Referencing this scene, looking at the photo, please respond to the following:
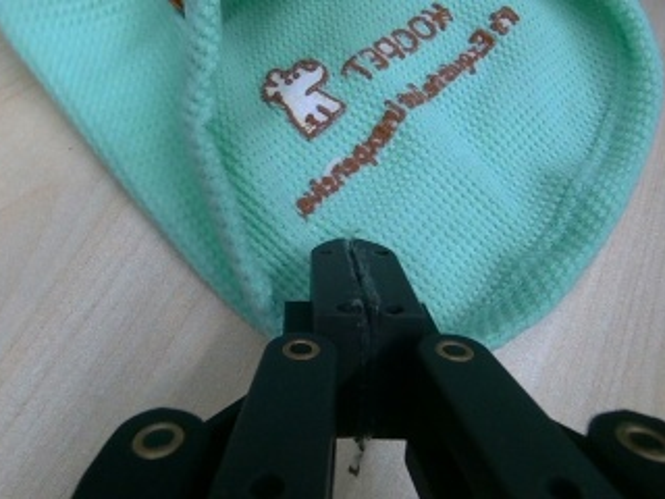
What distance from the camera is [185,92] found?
10.1 centimetres

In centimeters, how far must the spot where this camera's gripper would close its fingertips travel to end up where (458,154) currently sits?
5.0

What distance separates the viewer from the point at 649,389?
120mm

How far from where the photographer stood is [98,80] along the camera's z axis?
108 millimetres

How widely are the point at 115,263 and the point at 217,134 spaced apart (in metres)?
0.041

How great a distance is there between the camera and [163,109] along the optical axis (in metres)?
0.105

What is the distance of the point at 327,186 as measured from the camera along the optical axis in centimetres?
12.0

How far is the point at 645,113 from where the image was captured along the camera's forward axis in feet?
0.473

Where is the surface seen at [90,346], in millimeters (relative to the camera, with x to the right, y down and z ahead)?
(-57, 23, 102)

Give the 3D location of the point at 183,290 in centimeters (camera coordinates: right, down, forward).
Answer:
(-3.7, 1.0, 11.0)

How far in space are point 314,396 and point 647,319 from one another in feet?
0.360

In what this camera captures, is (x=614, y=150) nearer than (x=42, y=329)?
No

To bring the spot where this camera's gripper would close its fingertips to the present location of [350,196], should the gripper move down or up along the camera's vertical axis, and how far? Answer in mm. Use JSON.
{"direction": "up", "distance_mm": 21}

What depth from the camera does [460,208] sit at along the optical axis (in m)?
0.125

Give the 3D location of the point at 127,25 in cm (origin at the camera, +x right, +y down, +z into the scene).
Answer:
(-5.2, -5.7, 11.1)

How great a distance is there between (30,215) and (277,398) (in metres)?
0.090

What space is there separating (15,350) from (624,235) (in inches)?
6.40

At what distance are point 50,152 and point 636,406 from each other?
16.6cm

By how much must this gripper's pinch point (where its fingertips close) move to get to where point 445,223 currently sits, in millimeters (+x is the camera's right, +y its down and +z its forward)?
(26, -14, 8)

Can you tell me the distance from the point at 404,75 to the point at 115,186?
88 mm

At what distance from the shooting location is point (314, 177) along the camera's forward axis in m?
0.123

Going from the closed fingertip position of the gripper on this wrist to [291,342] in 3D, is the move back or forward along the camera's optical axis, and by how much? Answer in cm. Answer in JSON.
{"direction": "back", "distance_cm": 4.1}

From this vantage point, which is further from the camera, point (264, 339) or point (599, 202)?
point (599, 202)

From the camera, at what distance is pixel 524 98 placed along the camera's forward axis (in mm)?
141
